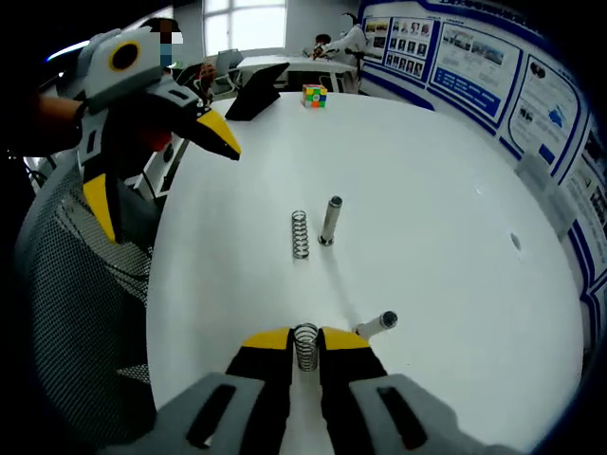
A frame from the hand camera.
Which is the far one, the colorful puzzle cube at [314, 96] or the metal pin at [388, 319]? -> The colorful puzzle cube, I'd say.
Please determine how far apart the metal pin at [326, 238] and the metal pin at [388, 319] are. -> 11 cm
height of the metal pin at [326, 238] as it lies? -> I'd say 6 cm.
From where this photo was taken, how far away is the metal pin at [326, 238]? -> Somewhere near 20 cm.
